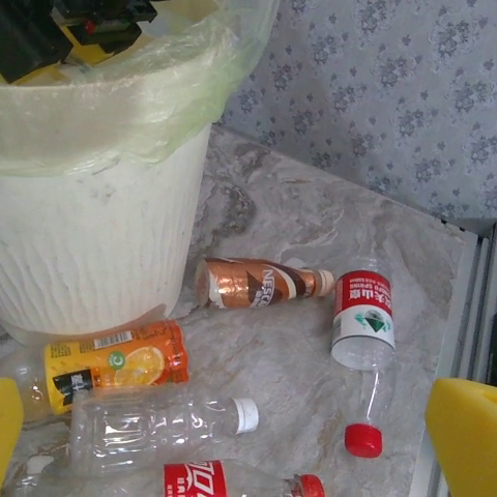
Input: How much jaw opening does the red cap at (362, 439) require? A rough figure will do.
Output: 0.03m
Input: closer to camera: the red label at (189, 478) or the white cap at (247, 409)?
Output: the red label
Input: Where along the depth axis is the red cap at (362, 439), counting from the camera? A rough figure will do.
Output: 0.35m
